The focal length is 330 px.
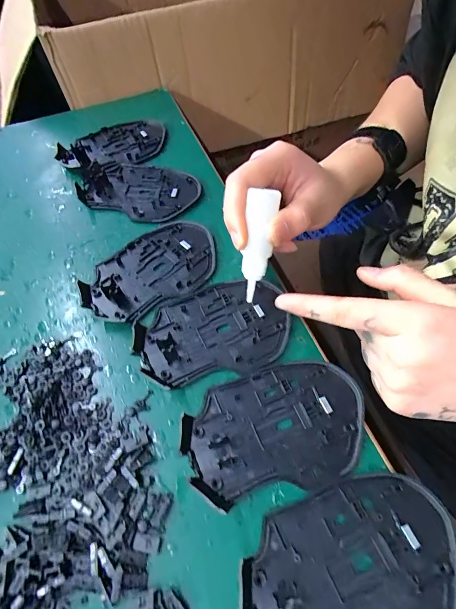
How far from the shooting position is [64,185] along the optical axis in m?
0.329

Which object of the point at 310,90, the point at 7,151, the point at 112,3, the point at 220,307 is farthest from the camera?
the point at 112,3

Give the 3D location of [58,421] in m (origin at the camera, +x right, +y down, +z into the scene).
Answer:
(-0.107, 0.073, 0.206)

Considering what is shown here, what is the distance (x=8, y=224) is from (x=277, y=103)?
1.330 ft

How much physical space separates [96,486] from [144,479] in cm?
2.7

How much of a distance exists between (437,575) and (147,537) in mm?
152

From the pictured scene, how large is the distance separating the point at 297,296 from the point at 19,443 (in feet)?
0.650

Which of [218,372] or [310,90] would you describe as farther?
[310,90]

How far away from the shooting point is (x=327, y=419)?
207 mm

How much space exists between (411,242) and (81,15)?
0.748m

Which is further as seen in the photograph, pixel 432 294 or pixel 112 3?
pixel 112 3

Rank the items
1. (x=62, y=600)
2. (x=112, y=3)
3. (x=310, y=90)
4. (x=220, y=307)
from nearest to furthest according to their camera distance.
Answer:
1. (x=62, y=600)
2. (x=220, y=307)
3. (x=310, y=90)
4. (x=112, y=3)

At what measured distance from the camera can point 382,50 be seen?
0.490 meters

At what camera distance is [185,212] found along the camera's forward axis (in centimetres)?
30.3

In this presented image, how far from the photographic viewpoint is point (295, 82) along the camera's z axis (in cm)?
47.4

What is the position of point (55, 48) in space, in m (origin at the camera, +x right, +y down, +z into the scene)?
(-0.194, -0.287, 0.367)

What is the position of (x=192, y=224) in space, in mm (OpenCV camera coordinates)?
(-32, -72, 295)

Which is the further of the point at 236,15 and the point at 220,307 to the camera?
the point at 236,15

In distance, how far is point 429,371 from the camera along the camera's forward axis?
0.190m

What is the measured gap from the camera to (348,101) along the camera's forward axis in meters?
0.528

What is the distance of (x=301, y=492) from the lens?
187 mm

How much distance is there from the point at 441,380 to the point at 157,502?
17.9 centimetres

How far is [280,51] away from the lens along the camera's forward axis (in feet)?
1.420
